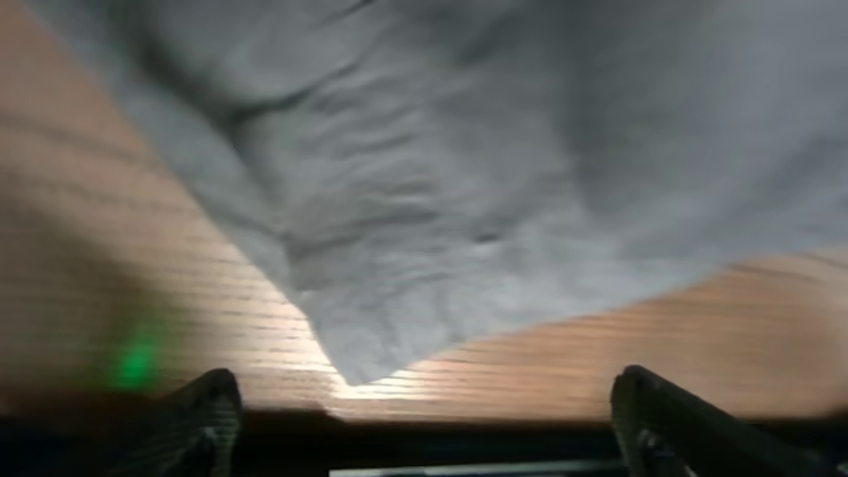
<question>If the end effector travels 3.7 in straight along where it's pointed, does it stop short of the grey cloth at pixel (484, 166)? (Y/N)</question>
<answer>N.</answer>
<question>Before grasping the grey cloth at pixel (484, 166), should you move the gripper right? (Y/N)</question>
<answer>Y.</answer>
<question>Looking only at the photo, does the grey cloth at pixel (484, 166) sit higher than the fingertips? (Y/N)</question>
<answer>Y.</answer>
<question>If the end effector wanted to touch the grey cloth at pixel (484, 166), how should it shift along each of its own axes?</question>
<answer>0.7 in to the right, 1.3 in up, 2.4 in forward.</answer>
